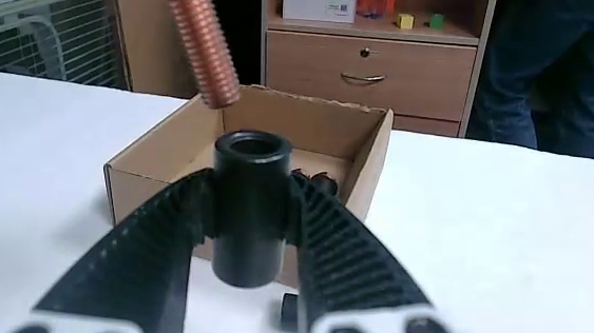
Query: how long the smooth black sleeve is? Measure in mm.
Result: approx. 45 mm
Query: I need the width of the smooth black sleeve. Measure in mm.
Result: approx. 20 mm
